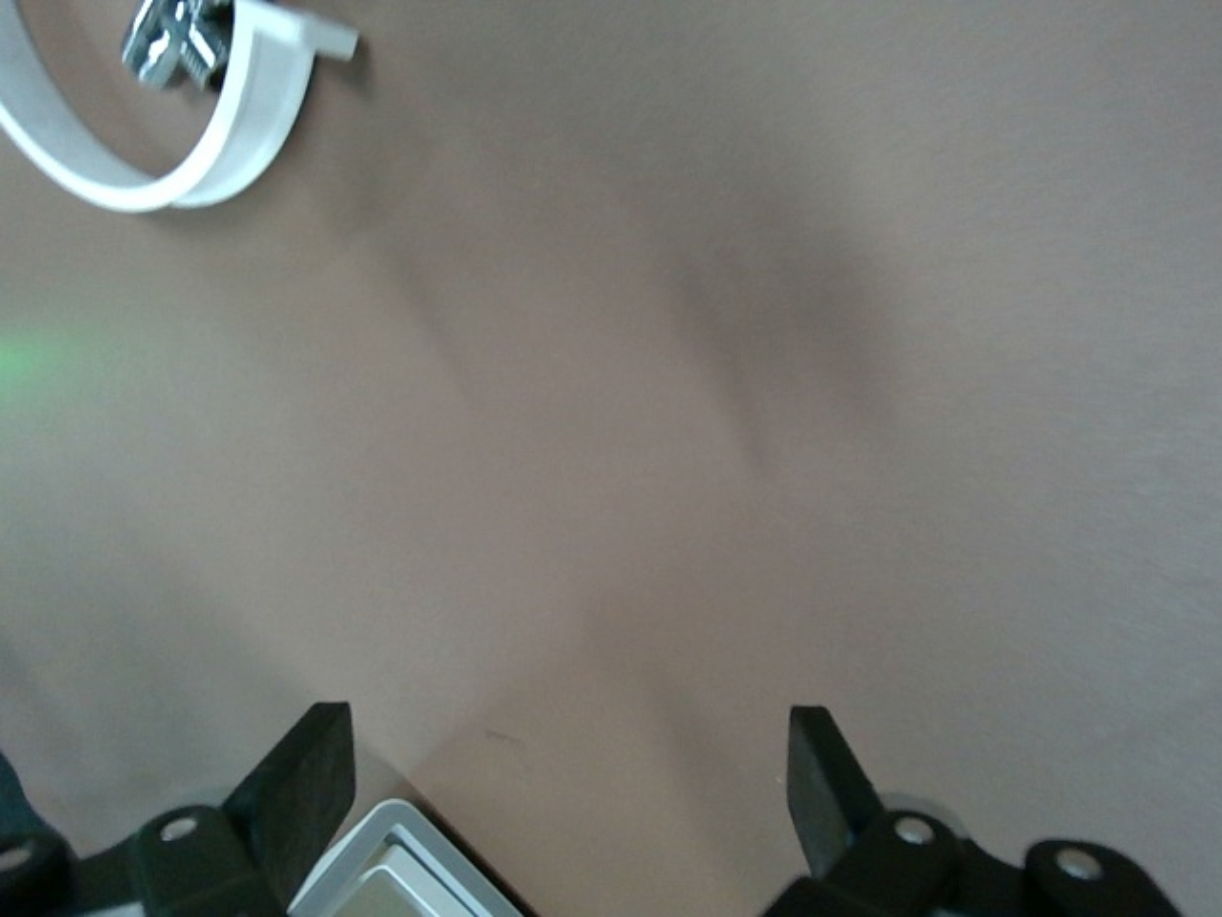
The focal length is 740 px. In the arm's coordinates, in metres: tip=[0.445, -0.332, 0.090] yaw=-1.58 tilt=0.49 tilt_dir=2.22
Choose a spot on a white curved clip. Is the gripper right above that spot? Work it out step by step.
White curved clip: at (277, 39)
Going straight down, the gripper lands at: (698, 552)
Error right in the picture ≈ -0.125 m
Error up in the picture ≈ 0.157 m
Picture right, in the arm's axes = (cos(yaw), sin(yaw)) = (cos(-1.58), sin(-1.58)) = (-0.009, -1.000)
Picture up, in the arm's axes = (-sin(yaw), cos(yaw)) = (1.000, -0.009)
Move = error right × picture right + error up × picture up = -0.125 × (-0.009, -1.000) + 0.157 × (1.000, -0.009) = (0.158, 0.124) m
New position = tip + move = (0.445, -0.332) + (0.158, 0.124) = (0.603, -0.208) m
Distance to move = √(0.158² + 0.124²) = 0.201 m
Lined up (within 0.02 m)? 0.201 ≥ 0.02, so no
